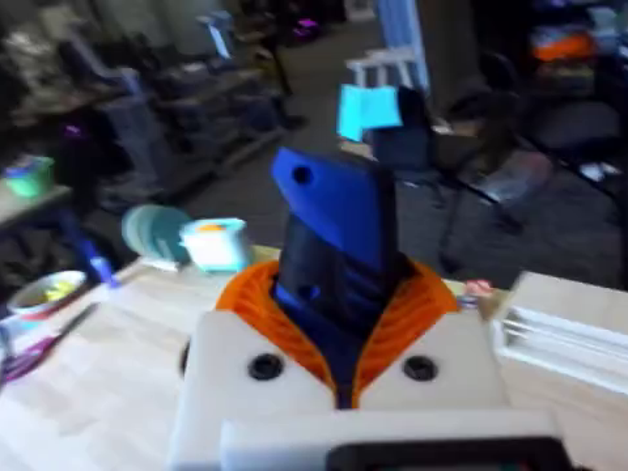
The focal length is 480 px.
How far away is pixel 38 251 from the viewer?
2805mm

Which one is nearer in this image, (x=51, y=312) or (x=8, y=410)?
(x=8, y=410)

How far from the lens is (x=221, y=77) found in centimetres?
425.9

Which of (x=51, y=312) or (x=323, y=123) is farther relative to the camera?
(x=323, y=123)

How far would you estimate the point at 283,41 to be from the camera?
5408 millimetres

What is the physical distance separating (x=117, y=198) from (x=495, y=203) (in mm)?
2702

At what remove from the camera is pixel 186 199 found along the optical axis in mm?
3867

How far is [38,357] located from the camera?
2.694 ft

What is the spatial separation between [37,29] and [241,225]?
458.4 centimetres

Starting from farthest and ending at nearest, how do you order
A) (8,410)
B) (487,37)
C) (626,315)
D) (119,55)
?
(119,55), (487,37), (8,410), (626,315)

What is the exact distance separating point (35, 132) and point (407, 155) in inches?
110.14

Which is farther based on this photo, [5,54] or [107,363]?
[5,54]

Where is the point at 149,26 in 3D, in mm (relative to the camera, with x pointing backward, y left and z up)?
(-4631, 1565, 1999)

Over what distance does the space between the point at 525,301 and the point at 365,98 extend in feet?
5.350

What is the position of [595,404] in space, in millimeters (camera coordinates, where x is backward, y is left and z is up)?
(-509, -306, -185)

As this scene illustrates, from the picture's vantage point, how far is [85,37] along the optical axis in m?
3.882

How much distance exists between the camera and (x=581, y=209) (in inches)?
98.87

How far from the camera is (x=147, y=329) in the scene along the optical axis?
0.830m

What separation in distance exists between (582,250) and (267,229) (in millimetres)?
1804

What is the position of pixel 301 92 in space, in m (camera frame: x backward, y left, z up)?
(-5.656, 0.144, 1.697)

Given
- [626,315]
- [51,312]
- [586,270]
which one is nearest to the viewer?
[626,315]

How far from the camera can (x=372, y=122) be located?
2.116m

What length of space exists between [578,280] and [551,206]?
0.661 m
